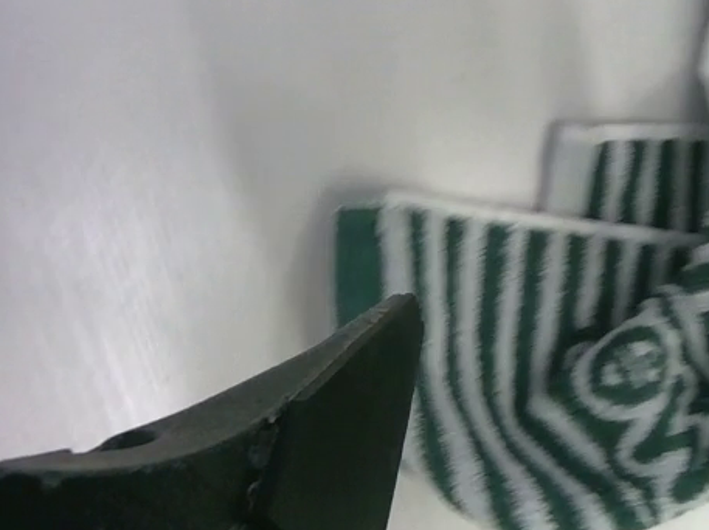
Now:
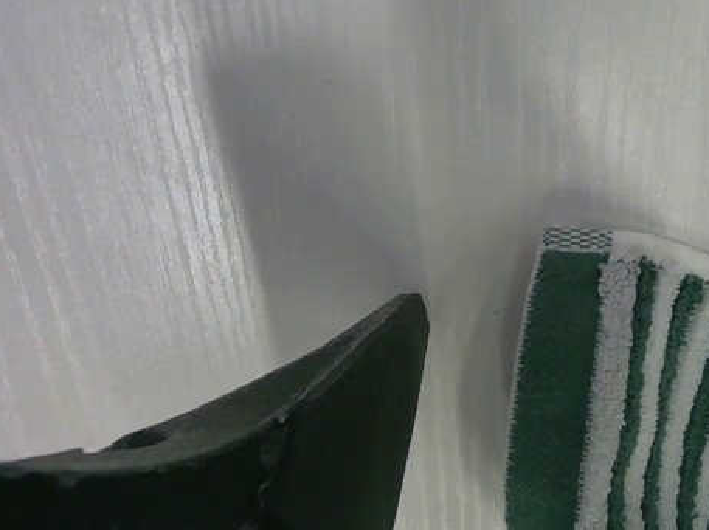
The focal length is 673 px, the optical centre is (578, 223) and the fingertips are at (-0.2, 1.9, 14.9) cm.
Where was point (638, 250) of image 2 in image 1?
[406, 204]
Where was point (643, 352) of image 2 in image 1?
[423, 272]
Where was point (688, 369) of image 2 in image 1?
[466, 284]
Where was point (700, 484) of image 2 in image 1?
[497, 369]
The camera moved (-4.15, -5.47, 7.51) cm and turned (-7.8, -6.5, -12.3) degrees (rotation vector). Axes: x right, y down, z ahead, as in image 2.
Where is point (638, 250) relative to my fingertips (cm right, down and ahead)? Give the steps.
Same point in image 1: (406, 204)
Lens distortion: small
Without the rotation = (406, 204) rotated by (7.8, 6.5, 12.3) degrees = (500, 85)
Parallax in y = 85 - 250 = -165 px
Pixels from centre = 85 - 223 = -138 px
Depth = (focal length * move down - pixels from centre * move ahead) / parallax = (673 * (-5.47) - (-138) * 7.51) / (-165) = (-3681.31 - (-1036.38)) / (-165) = -2644.93 / (-165) = 16.0 cm
Right of the camera = (x - centre x) * depth / focal length = (638 - 578) * 16.0 / 673 = 1.4 cm
Down from the camera = (y - centre y) * depth / focal length = (250 - 223) * 16.0 / 673 = 0.6 cm
Offset = (right, down, depth) - fingertips = (1.4, 0.6, 16.0) - (-0.2, 1.9, 14.9) = (1.6, -1.3, 1.1) cm
Is that point where the fingertips would close? no
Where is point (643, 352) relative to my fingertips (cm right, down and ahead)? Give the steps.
Same point in image 1: (423, 272)
Lens distortion: small
Without the rotation = (423, 272) rotated by (7.8, 6.5, 12.3) degrees = (504, 155)
Parallax in y = 155 - 352 = -197 px
Pixels from centre = 155 - 223 = -68 px
Depth = (focal length * move down - pixels from centre * move ahead) / parallax = (673 * (-5.47) - (-68) * 7.51) / (-197) = (-3681.31 - (-510.68)) / (-197) = -3170.63 / (-197) = 16.1 cm
Right of the camera = (x - centre x) * depth / focal length = (643 - 578) * 16.1 / 673 = 1.6 cm
Down from the camera = (y - centre y) * depth / focal length = (352 - 223) * 16.1 / 673 = 3.1 cm
Offset = (right, down, depth) - fingertips = (1.6, 3.1, 16.1) - (-0.2, 1.9, 14.9) = (1.8, 1.2, 1.2) cm
Is that point where the fingertips would close? maybe
